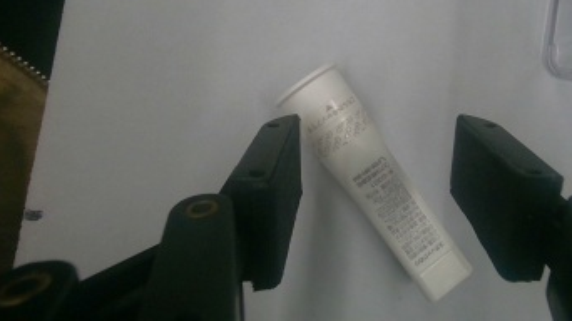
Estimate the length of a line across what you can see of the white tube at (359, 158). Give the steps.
Actual span ≈ 8.8 cm
Endpoints: (301, 81), (456, 287)
Span in the image = √((456 − 301)² + (287 − 81)²) = 258 px
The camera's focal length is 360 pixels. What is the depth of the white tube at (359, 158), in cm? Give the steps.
Depth = focal length × actual span / span in the image = 360 × 8.8 / 258 = 12.3 cm
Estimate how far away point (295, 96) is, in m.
0.120
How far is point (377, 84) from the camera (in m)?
0.147
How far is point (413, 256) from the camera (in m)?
0.123
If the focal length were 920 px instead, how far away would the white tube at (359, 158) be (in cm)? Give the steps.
Depth = focal length × actual span / span in the image = 920 × 8.8 / 258 = 31.4 cm
